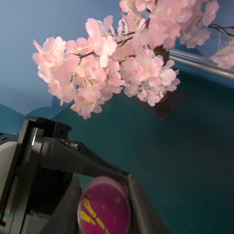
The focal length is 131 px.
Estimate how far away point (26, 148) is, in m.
0.114
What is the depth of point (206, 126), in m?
0.394
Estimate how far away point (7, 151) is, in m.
0.102
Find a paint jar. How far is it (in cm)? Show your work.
Position in the image: (104, 206)
Endpoints: (78, 205), (129, 205)
Apparent size = 129 - 78 = 51 px
True size ≈ 2.5 cm
Distance from the camera = focal length × true size / apparent size = 131 × 2.5 / 51 = 6.4 cm
